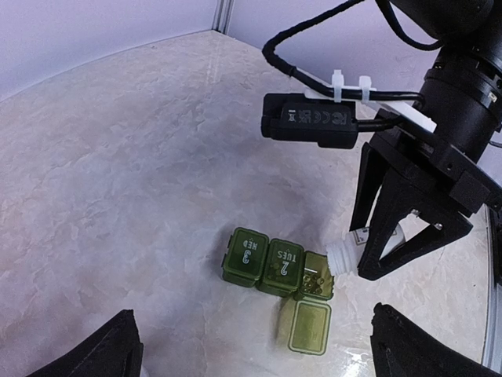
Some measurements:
[request] Lateral offset, tool tip to the white bottle located at (346, 251)?
(A) right by 6 centimetres
(B) left by 6 centimetres
[reply] (A) right by 6 centimetres
[request] How far past the fingertips, in the pointing direction, is the white bottle located at (346, 251)?
(A) 4 centimetres
(B) 2 centimetres
(C) 8 centimetres
[reply] (C) 8 centimetres
